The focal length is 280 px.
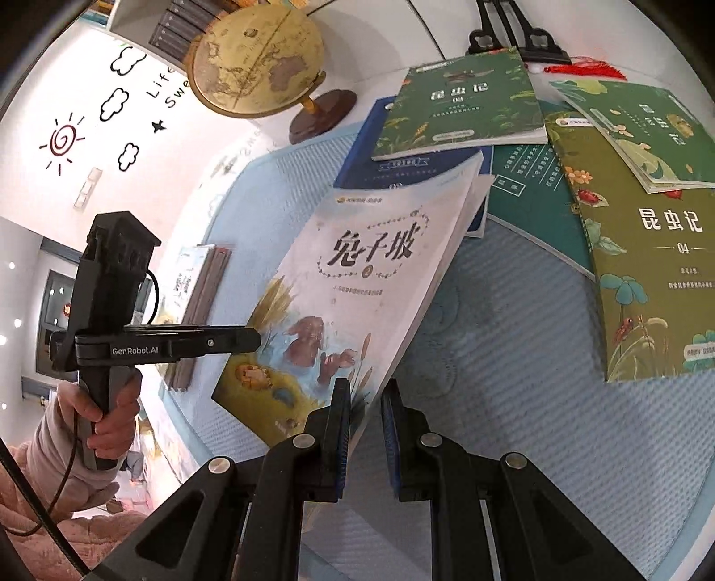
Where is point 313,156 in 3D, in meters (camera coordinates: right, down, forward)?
(-0.061, -0.212, 0.321)

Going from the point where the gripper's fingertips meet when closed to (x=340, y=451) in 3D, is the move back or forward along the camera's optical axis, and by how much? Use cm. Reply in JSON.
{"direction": "back", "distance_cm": 5.4}

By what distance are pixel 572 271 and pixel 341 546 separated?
10.31 inches

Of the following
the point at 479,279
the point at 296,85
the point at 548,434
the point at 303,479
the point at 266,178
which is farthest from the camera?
the point at 266,178

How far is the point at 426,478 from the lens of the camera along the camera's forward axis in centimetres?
6.5

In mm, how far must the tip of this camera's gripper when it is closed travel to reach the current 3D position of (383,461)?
77

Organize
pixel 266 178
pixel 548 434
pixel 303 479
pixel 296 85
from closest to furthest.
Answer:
1. pixel 303 479
2. pixel 548 434
3. pixel 296 85
4. pixel 266 178

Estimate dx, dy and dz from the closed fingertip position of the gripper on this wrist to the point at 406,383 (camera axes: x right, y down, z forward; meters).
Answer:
(0.031, 0.009, 0.049)

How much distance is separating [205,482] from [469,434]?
145 millimetres

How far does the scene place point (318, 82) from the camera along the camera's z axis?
31.4 cm

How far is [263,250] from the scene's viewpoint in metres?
0.315

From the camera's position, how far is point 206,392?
1.030 ft

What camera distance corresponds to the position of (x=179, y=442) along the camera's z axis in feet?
1.096

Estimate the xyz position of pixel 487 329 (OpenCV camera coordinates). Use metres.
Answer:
(0.080, 0.009, 0.159)

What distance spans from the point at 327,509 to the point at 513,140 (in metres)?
0.333

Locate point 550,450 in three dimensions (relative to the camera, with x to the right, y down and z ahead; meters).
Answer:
(0.111, 0.078, 0.116)

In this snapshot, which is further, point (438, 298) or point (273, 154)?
point (273, 154)

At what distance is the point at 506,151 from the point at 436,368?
18.2cm

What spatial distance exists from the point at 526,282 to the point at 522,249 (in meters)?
0.023

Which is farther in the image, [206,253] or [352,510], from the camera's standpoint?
[206,253]

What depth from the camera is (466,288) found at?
0.173m

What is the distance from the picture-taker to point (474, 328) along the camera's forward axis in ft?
0.536

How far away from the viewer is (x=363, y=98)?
30.9 cm

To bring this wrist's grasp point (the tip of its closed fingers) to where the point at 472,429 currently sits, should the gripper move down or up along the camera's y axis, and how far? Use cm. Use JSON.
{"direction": "down", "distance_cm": 3.3}

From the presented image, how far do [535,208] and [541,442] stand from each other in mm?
153

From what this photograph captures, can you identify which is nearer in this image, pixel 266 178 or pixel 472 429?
pixel 472 429

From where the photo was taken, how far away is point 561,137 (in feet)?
0.456
